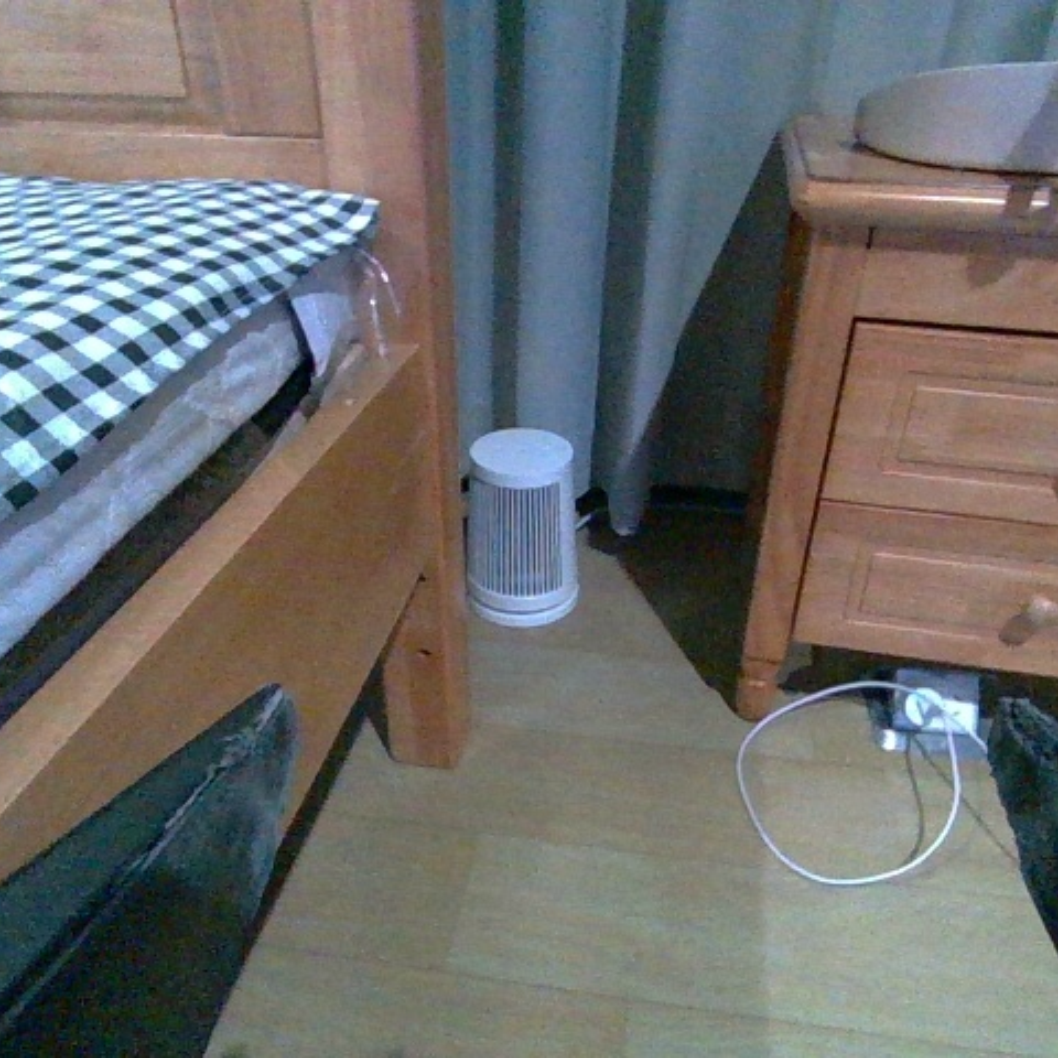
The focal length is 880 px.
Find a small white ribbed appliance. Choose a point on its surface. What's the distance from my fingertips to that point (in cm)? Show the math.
Where the fingertips would meet: pixel (640, 726), depth ≈ 10.2 cm
Small white ribbed appliance: pixel (523, 525), depth ≈ 92.6 cm
Forward = object depth - fingertip depth = 92.6 - 10.2 = 82.4 cm
Right of the fingertips ≈ -5.1 cm
Down from the fingertips ≈ -3.8 cm
Distance = sqrt(forward^2 + right^2 + down^2) = sqrt(82.4^2 + (-5.1)^2 + (-3.8)^2) = 82.6 cm
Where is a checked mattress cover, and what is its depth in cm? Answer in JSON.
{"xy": [34, 309], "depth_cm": 30.2}
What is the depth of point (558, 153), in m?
0.871
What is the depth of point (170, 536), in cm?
34.5
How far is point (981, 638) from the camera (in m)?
0.752
